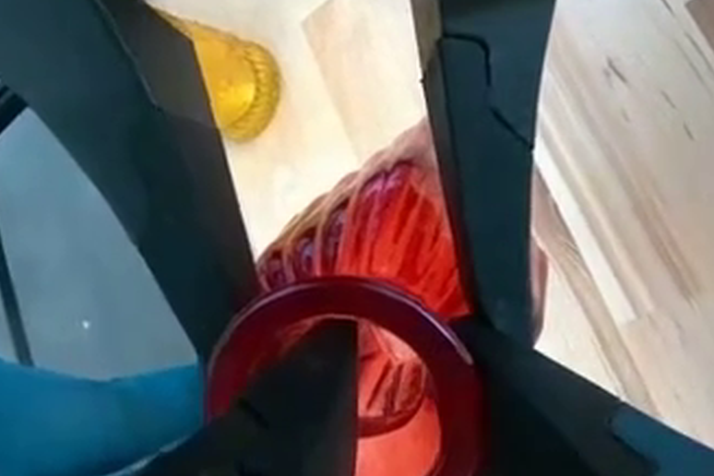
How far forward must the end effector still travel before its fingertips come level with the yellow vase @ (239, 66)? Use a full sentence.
Depth-wise, along the approach, the yellow vase @ (239, 66) lies in front of the fingers by 12.6 in.
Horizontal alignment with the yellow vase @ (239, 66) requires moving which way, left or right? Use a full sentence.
Horizontally, the yellow vase @ (239, 66) is offset from the gripper to the left.
